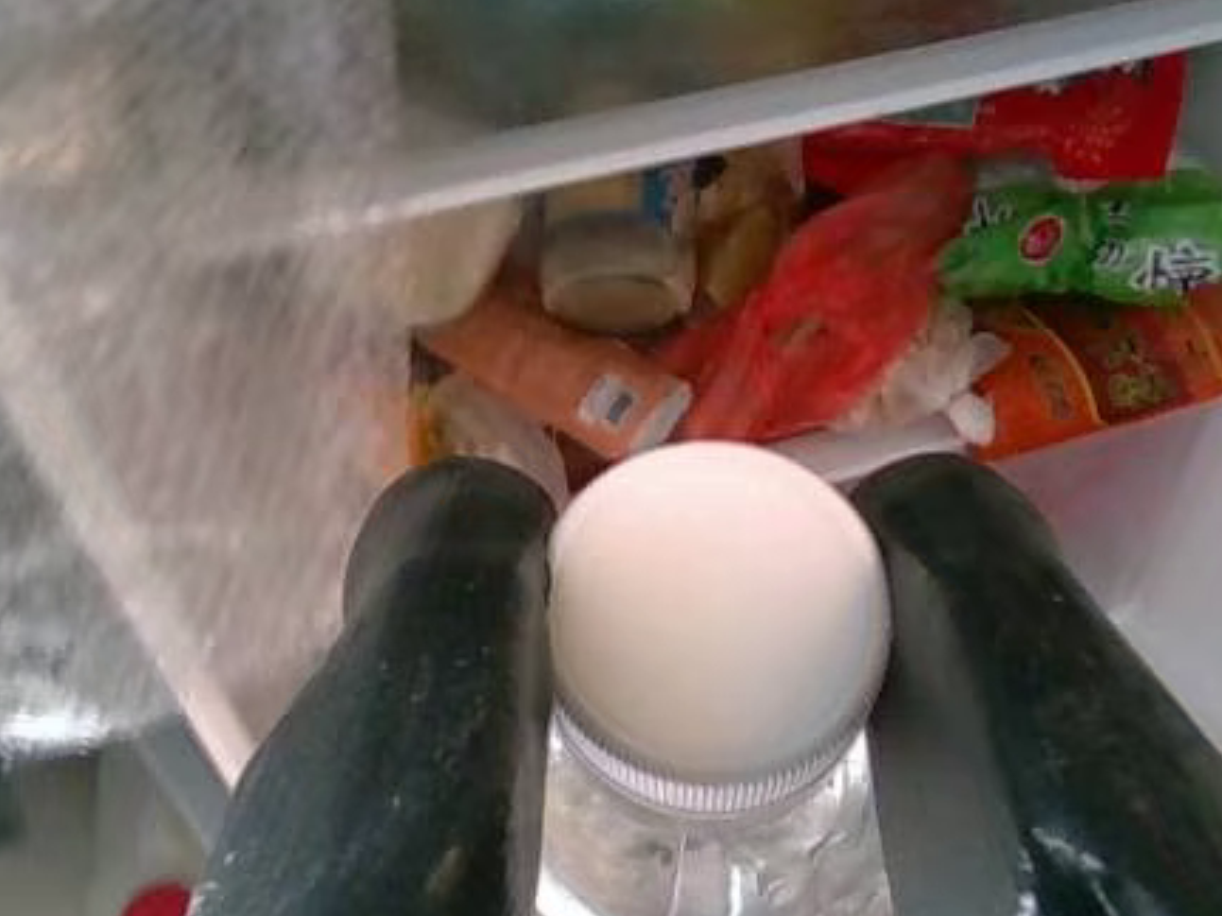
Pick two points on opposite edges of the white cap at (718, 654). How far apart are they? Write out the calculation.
Real span ≈ 3.0 cm
Edge pixels: (718, 443), (718, 812)
Span in pixels = 812 - 443 = 369 px
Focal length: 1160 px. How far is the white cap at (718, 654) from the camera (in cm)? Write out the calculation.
Distance from the camera = focal length × real span / span in pixels = 1160 × 3.0 / 369 = 9.4 cm
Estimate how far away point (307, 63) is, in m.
0.273
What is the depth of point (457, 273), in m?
0.524
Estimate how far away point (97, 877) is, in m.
0.570
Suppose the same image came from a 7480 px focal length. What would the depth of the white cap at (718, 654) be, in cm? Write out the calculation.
Distance from the camera = focal length × real span / span in pixels = 7480 × 3.0 / 369 = 60.8 cm
